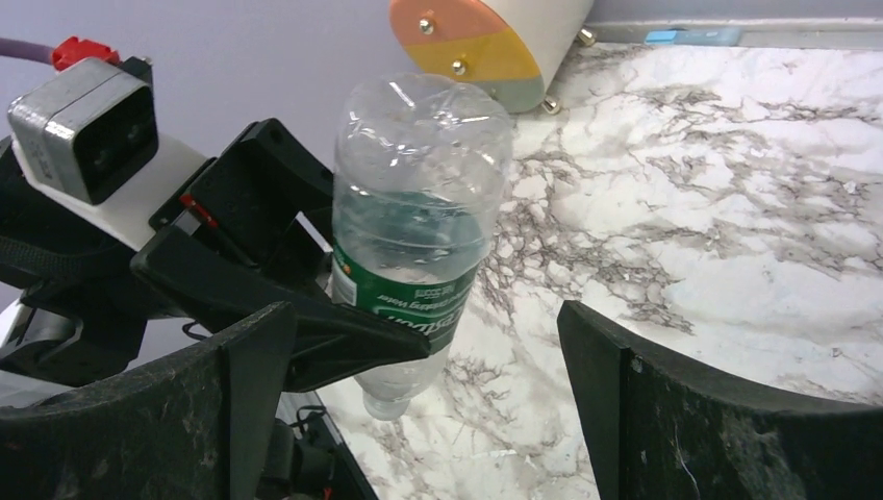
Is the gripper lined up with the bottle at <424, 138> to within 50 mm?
yes
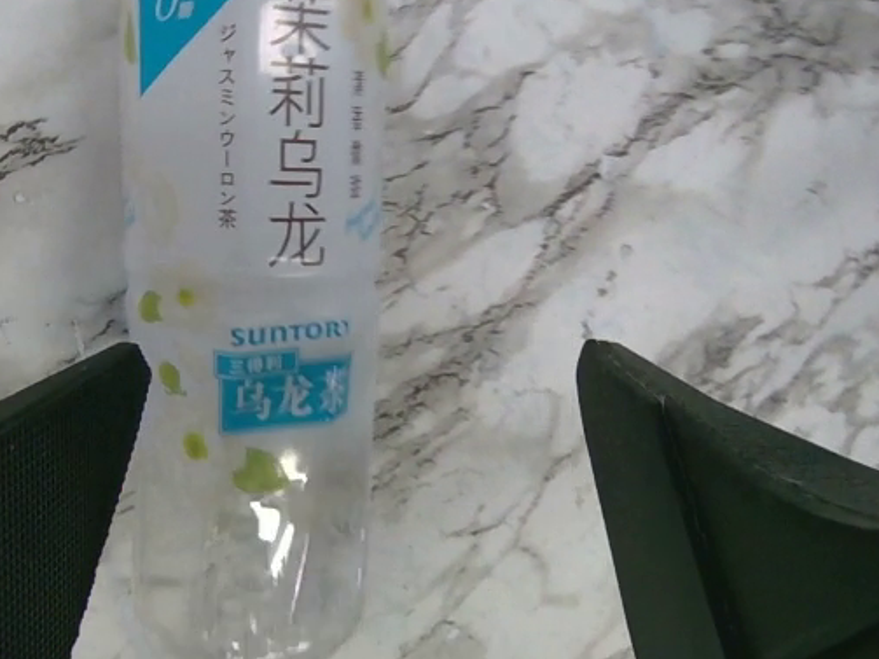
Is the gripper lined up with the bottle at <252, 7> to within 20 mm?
no
